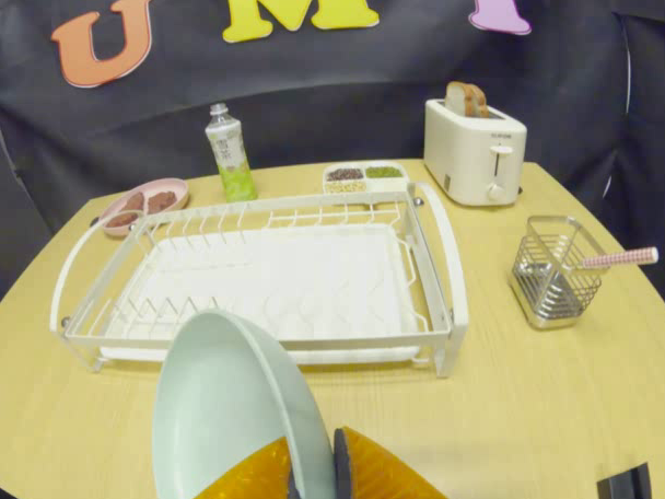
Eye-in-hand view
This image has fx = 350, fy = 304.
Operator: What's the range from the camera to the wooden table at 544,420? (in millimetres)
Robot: Approximately 236 millimetres
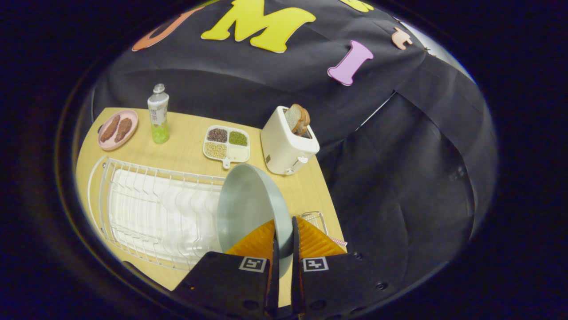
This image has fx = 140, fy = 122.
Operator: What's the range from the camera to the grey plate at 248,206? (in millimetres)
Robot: Approximately 213 millimetres
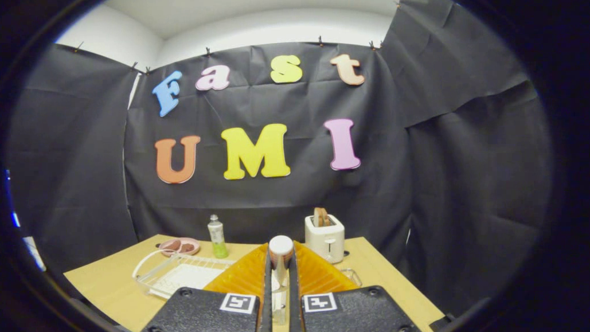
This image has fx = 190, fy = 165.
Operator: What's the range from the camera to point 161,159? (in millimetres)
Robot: Approximately 881 millimetres
